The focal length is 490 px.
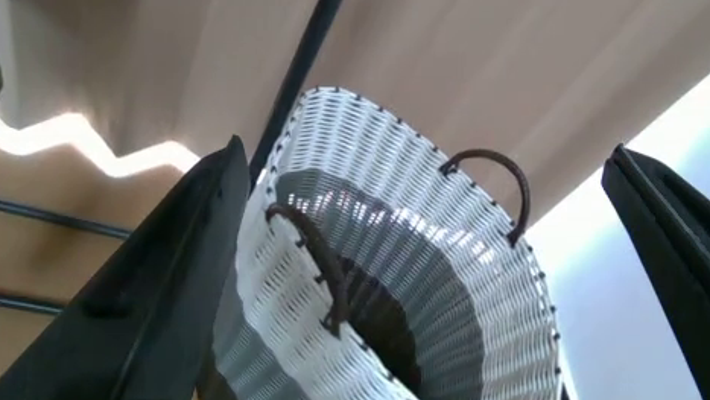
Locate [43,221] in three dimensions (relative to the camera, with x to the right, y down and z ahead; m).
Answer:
(-0.486, 0.033, 0.805)

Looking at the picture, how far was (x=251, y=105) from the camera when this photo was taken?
941 mm

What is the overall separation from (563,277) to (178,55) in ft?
2.967

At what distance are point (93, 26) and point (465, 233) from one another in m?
0.671

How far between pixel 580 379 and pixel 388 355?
44.9 cm

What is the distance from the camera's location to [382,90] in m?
0.912

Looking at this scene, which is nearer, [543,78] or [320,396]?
[320,396]

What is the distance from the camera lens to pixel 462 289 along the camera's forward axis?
0.720 m

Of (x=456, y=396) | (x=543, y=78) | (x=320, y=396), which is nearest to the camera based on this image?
(x=320, y=396)

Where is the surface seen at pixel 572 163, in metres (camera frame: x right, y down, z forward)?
(0.486, -0.081, 1.053)

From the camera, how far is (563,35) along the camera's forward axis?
815 mm

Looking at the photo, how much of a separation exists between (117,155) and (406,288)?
588mm

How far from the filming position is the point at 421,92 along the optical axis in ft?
3.007

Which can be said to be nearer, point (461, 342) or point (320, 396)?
point (320, 396)

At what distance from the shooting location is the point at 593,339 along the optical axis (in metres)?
0.976

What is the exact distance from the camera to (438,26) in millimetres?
810

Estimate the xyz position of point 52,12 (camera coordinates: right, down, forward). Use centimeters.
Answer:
(-46.0, -28.6, 77.0)

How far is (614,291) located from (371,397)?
0.707m

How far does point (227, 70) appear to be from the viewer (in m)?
0.873

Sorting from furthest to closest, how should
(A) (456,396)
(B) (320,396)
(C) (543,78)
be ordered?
(C) (543,78) > (A) (456,396) > (B) (320,396)

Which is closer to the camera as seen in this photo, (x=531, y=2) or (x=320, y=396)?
(x=320, y=396)

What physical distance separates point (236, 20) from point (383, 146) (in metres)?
0.336

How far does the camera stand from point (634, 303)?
90.6 centimetres
